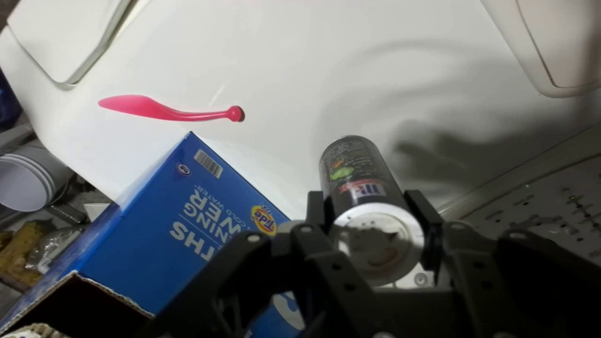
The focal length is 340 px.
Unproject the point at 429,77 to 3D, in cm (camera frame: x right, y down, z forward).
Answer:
(14.3, -10.6, 39.0)

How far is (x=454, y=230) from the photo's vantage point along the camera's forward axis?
12.6 centimetres

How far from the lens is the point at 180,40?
397mm

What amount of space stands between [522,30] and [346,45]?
17.9cm

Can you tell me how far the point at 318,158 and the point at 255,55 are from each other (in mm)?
152

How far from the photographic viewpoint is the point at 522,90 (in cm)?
38.9

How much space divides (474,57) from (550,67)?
0.259 feet

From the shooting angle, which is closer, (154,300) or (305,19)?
(154,300)

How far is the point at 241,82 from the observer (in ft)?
1.350

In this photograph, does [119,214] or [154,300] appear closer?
[154,300]

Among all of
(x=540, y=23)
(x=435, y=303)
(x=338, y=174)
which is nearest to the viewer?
(x=435, y=303)

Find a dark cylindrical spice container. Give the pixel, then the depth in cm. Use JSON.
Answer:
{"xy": [355, 164], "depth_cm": 17.2}

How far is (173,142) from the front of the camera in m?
0.463

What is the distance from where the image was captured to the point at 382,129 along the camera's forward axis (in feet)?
1.404

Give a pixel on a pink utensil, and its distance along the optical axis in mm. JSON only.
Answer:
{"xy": [164, 108], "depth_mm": 440}

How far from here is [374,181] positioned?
0.155m

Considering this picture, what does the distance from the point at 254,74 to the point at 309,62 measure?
6.7 cm

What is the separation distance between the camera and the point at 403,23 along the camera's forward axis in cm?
36.3

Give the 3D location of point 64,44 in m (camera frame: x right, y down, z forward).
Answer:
(-0.299, -0.159, 0.432)
